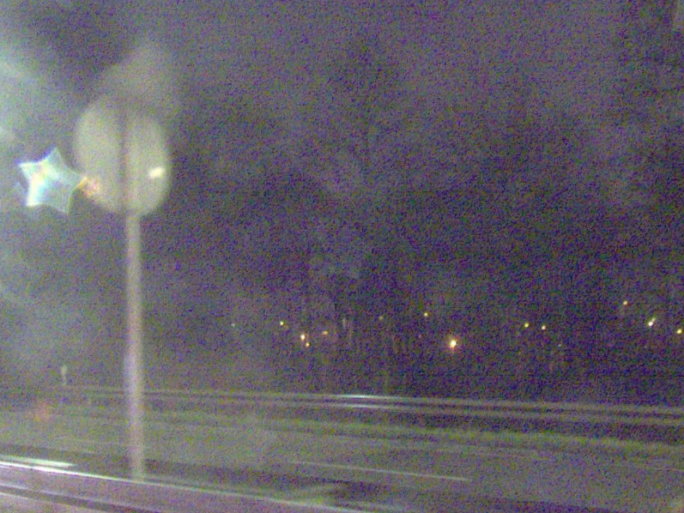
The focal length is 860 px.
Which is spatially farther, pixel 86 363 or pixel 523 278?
pixel 523 278

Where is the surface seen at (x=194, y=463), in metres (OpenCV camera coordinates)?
(-2.08, 2.84, 11.83)

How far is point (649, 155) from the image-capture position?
26925mm

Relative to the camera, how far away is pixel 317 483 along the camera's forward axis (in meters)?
9.71

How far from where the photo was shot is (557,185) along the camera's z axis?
36276mm

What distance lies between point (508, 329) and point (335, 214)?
792 inches

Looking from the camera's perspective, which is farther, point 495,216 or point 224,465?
point 495,216

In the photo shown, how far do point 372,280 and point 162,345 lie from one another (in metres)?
17.9

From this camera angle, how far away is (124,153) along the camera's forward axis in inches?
208

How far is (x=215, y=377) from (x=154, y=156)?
20357 millimetres

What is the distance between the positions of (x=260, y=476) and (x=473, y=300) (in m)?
24.2

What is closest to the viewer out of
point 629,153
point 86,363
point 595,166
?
point 629,153

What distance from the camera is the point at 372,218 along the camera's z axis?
4747cm

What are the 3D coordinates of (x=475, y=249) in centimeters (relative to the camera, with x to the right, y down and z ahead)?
(536, -24, 3510)

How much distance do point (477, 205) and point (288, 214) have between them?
16387 millimetres

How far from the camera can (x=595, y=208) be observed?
31.6 meters

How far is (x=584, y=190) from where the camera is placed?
31757 millimetres

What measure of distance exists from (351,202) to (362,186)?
1.15 m

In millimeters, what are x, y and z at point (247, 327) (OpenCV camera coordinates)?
(-6955, 5071, 62615)

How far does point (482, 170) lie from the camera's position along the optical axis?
3352cm

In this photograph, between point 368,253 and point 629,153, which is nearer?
point 629,153

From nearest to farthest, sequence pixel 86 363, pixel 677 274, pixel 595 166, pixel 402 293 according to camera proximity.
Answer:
pixel 677 274 → pixel 86 363 → pixel 595 166 → pixel 402 293

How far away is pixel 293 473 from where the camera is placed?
1063 cm
